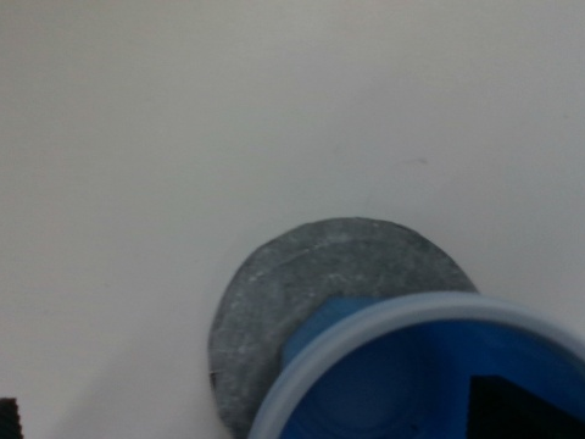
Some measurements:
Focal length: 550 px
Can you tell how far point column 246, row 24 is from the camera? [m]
Roughly 0.165m
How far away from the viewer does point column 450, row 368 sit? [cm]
Roughly 17.2cm
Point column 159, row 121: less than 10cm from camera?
No
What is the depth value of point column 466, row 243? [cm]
Roughly 17.5cm
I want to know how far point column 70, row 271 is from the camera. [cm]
Roughly 16.4cm
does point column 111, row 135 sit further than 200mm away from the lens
No
